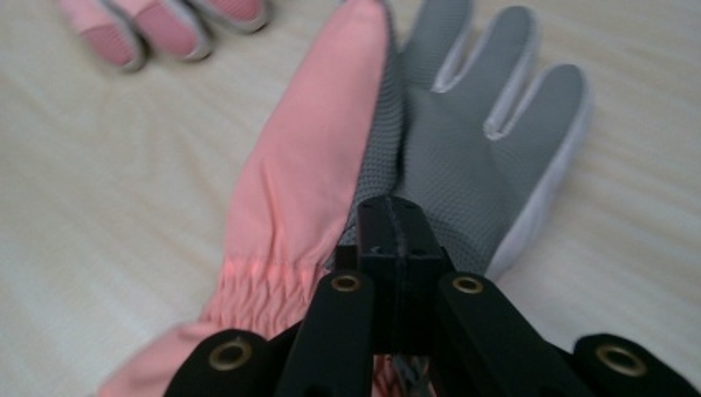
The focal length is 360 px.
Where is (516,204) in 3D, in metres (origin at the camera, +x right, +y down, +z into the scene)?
(0.055, 0.002, 0.118)

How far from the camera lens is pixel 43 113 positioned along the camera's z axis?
0.189 m

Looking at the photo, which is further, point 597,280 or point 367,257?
point 597,280

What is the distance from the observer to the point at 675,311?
0.412 ft

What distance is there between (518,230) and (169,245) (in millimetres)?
137

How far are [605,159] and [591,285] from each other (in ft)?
0.181

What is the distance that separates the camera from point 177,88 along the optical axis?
188mm

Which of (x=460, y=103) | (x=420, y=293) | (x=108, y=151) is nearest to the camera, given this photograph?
(x=420, y=293)

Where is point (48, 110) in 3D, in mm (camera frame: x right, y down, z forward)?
(-160, -48, 190)

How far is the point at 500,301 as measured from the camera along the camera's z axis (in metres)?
0.065

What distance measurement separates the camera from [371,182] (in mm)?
129

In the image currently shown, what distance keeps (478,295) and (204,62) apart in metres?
0.187

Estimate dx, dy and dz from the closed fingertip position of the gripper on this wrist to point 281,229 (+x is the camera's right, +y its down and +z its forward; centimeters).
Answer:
(-3.3, 0.2, 1.6)

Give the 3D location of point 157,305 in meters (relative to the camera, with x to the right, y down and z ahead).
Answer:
(-0.077, 0.043, 0.144)

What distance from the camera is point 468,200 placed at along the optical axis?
4.54 inches

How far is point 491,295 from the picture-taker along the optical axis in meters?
0.067

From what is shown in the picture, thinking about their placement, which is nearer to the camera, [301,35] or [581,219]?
[581,219]

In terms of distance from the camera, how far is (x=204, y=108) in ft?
0.594

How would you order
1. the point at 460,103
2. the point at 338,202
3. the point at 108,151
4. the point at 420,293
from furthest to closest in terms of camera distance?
the point at 108,151 → the point at 460,103 → the point at 338,202 → the point at 420,293

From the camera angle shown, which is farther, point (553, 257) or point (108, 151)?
point (108, 151)

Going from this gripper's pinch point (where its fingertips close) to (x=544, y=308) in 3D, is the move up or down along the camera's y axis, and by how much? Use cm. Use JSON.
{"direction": "down", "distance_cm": 3.1}

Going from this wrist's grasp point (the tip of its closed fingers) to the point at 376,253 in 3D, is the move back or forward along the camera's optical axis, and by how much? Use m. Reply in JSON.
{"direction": "back", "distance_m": 0.035}

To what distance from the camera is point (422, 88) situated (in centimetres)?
16.2

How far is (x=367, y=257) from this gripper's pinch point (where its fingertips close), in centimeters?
3.6

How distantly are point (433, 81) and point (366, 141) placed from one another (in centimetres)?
5.4

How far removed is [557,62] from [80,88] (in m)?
0.248
